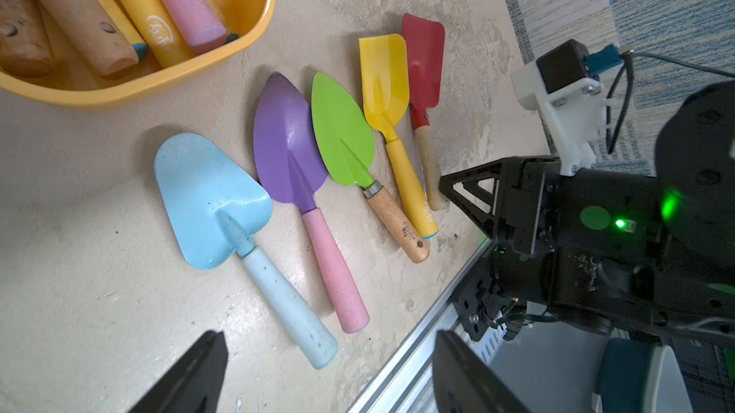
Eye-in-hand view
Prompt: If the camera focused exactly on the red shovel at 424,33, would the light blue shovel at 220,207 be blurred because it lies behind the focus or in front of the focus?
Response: in front of the focus

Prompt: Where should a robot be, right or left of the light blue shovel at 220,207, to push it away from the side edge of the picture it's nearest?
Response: left

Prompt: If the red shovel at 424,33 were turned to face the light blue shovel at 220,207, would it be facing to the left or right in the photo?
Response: left

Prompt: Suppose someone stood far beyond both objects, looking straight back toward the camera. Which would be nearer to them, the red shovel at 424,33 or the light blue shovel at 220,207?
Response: the red shovel

